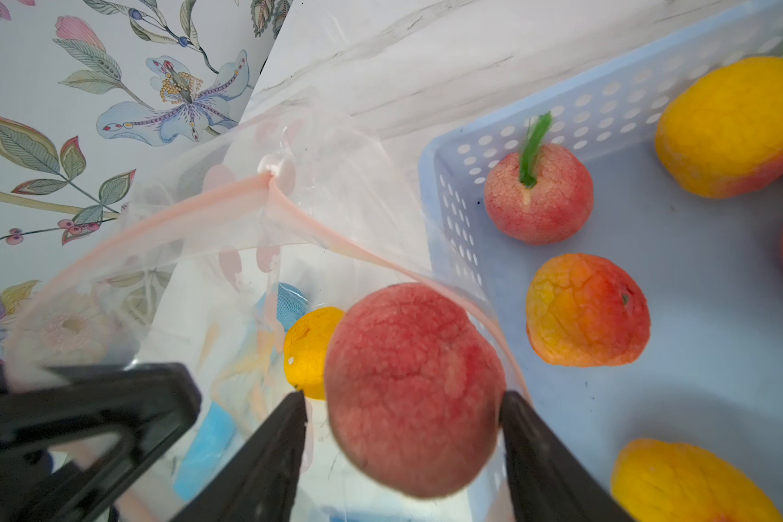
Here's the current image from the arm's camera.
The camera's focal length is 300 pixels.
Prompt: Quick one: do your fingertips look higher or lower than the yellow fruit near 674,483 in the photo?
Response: Higher

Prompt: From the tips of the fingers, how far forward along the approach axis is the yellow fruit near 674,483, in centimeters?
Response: 1.5

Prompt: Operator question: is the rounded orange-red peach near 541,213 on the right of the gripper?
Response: Yes

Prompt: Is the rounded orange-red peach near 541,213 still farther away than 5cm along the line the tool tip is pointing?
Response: Yes

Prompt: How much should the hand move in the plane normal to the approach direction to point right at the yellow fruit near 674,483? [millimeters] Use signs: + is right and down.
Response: [122, 64]

